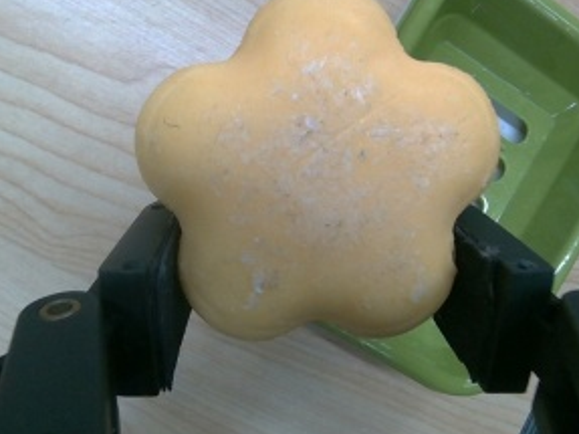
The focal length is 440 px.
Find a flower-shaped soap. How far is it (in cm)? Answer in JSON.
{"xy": [313, 158], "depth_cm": 6.9}
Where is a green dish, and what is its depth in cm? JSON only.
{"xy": [563, 103], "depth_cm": 17.1}
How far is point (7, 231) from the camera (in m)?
0.160
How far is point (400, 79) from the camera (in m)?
0.069
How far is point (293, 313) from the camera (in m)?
0.076
